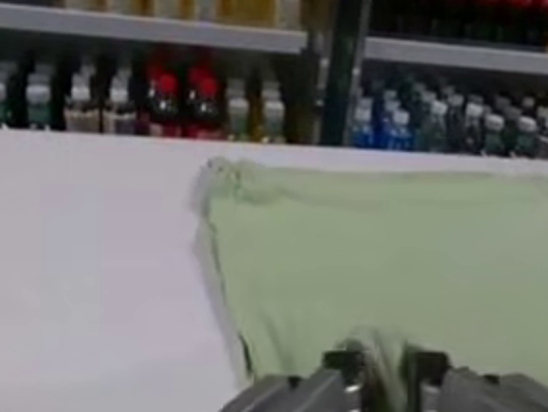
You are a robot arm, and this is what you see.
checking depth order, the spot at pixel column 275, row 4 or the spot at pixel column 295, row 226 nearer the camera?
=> The spot at pixel column 295, row 226.
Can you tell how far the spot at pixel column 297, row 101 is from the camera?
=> 49.9 in.
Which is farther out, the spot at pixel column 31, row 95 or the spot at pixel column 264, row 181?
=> The spot at pixel column 31, row 95.
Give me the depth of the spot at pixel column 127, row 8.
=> 45.2 in.
